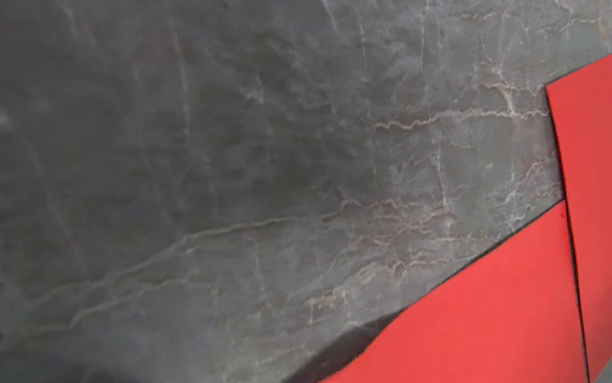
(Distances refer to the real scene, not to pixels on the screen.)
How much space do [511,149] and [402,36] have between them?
65 mm

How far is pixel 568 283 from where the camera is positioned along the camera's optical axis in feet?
0.606

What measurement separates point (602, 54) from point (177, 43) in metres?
0.202

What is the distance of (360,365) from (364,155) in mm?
59

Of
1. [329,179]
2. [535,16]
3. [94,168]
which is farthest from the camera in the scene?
[535,16]

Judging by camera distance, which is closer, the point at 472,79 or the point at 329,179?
the point at 329,179

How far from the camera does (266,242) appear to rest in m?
0.113

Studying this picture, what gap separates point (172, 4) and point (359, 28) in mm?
50

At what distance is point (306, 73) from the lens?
117mm

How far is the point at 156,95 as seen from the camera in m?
0.100

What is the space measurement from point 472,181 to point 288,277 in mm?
78

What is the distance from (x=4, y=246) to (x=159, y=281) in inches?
1.07

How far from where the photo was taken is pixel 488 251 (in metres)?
0.156

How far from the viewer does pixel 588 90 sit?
0.189 m

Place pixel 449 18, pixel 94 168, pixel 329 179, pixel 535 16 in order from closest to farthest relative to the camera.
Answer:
pixel 94 168
pixel 329 179
pixel 449 18
pixel 535 16

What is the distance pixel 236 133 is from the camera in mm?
108

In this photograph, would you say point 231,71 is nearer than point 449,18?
Yes

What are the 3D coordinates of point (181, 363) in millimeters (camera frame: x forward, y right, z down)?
(103, -27, 37)

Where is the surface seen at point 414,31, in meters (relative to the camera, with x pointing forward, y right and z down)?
(0.135, 0.035, -0.047)

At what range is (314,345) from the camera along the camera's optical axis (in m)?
0.120

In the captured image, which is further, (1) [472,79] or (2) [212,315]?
(1) [472,79]

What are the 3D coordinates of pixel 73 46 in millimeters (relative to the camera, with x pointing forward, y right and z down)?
(93, -43, -26)

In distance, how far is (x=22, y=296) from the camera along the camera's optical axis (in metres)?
0.090
